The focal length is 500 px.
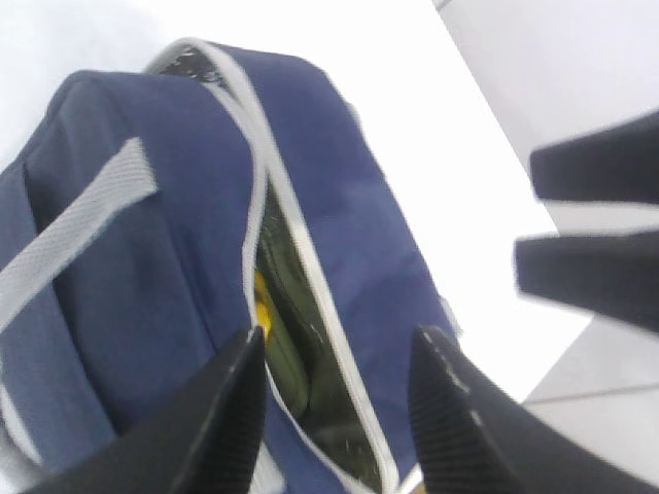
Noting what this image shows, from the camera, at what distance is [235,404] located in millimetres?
88

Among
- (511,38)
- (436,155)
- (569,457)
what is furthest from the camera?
(511,38)

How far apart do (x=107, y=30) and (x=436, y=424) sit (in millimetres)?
444

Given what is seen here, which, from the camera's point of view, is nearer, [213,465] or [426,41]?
[213,465]

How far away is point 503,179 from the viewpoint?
715 millimetres

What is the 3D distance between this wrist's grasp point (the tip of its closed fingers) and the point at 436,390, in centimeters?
2.9

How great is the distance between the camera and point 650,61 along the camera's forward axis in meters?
0.650

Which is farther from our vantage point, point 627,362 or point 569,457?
point 627,362

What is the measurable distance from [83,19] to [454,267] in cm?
44.0

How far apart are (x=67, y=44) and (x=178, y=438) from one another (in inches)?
16.49

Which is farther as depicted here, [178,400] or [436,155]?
[436,155]

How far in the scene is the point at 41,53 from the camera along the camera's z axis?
1.280 ft

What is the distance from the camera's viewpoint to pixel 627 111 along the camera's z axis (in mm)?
689

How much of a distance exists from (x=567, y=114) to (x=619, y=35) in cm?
12.2

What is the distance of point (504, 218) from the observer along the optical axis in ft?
2.227

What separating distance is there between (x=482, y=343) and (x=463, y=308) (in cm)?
4.3

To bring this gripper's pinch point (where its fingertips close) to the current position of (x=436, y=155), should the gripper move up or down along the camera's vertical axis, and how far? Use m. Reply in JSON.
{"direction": "up", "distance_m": 0.130}

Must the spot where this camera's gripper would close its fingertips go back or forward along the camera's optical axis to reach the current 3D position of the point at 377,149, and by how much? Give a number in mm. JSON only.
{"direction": "forward", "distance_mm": 463}

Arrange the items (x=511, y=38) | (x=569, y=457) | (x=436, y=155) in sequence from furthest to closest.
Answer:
(x=511, y=38)
(x=436, y=155)
(x=569, y=457)

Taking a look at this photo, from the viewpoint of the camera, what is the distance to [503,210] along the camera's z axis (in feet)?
2.246

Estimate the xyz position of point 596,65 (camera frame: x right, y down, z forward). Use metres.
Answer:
(0.365, -0.226, 0.699)

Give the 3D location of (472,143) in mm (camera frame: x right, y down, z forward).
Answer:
(198, -120, 705)

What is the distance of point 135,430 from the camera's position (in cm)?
7.5

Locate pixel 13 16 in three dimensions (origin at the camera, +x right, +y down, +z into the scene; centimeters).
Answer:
(-24.0, -16.2, 38.7)

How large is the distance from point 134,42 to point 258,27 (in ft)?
0.491

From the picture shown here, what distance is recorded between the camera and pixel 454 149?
674 millimetres

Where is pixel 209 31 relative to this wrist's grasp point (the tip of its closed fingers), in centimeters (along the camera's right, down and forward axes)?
(-12.1, -23.1, 38.1)
